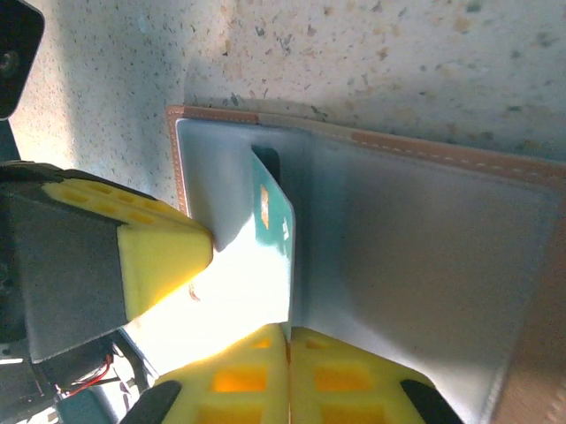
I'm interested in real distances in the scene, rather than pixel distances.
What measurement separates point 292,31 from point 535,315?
9.6cm

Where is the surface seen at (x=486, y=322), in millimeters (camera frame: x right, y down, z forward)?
(49, 26, 84)

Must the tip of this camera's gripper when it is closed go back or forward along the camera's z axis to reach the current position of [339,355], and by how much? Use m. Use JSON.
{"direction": "back", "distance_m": 0.021}

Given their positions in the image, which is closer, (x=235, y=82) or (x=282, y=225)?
(x=282, y=225)

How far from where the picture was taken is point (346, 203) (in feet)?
0.338

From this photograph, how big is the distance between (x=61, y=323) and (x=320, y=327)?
0.293 ft

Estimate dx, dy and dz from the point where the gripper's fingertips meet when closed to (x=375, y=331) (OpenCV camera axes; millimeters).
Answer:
(27, 2, 16)

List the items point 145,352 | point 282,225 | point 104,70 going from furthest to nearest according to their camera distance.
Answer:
point 145,352, point 104,70, point 282,225

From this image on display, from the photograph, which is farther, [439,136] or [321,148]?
[321,148]

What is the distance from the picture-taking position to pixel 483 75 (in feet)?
0.231

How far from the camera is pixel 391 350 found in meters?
0.107

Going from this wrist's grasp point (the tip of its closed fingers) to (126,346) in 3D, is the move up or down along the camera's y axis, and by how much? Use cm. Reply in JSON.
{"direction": "down", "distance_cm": 10.9}

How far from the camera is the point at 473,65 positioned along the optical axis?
0.234 feet

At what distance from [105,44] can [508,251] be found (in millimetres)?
217

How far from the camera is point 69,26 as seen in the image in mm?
222

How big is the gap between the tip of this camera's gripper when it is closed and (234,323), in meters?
0.086

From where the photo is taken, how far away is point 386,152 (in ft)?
0.296

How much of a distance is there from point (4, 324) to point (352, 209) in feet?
0.408

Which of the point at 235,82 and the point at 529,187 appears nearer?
the point at 529,187

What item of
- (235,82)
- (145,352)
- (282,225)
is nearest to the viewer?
(282,225)

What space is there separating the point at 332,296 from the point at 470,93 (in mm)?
74

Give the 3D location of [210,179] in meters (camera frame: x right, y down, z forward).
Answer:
(-0.030, -0.014, 0.140)

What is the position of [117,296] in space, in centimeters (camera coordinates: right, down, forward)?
(-5.7, 2.7, 11.6)

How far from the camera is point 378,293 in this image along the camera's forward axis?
0.104m

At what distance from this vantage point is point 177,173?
0.169 meters

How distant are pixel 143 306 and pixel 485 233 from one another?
10.7 cm

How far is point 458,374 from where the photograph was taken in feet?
0.305
